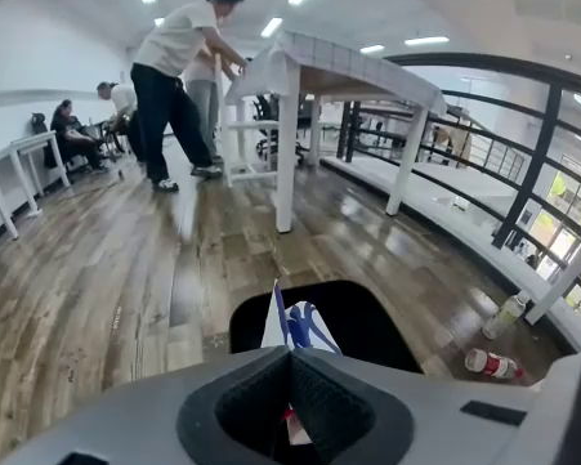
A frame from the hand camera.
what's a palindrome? it's a word or phrase that reads the same forwards and backwards, like "level".
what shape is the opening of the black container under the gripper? a rectangle with rounded corners
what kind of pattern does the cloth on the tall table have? it's a white cloth with a grid of thin darker lines.
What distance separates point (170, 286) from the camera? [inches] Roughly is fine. 23
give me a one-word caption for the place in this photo indoors
